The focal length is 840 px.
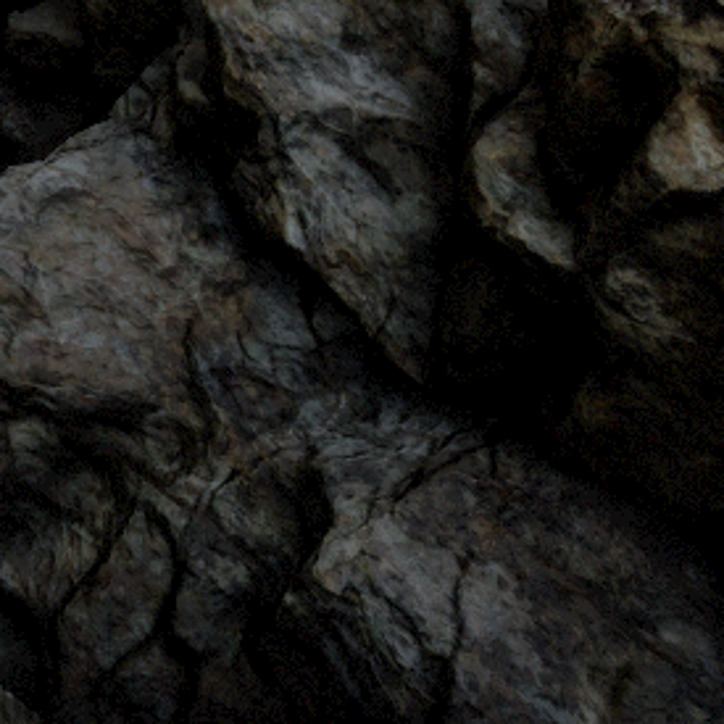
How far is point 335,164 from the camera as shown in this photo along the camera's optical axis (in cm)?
576

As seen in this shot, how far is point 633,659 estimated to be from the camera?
174 inches

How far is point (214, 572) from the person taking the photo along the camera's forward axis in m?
5.04

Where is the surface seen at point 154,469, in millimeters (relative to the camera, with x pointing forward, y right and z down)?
(5471, -1307, 663)

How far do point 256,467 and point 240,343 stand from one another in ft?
2.90

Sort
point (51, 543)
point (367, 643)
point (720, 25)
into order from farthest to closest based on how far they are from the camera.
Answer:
point (51, 543) > point (367, 643) > point (720, 25)

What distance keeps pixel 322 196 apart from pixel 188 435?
1820mm

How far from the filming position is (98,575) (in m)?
5.21

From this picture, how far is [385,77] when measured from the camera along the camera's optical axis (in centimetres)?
598

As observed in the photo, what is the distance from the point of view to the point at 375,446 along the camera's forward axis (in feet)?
16.9

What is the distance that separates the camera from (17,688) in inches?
208

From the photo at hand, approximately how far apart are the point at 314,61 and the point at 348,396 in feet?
7.97

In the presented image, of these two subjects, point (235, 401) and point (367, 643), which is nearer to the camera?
point (367, 643)

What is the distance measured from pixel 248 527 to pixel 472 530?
1.35 meters

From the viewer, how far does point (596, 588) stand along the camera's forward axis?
4568 mm

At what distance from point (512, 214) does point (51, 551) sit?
3505mm

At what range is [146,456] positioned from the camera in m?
5.52

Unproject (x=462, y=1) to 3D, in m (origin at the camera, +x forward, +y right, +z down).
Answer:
(5.92, 0.73, -2.63)

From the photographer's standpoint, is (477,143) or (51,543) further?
(51,543)

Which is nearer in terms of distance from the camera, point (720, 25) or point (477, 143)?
point (720, 25)

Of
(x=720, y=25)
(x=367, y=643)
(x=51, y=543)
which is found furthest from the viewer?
(x=51, y=543)

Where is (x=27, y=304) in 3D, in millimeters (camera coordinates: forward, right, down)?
(5717, -2219, -408)

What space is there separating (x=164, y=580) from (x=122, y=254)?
2.26 meters
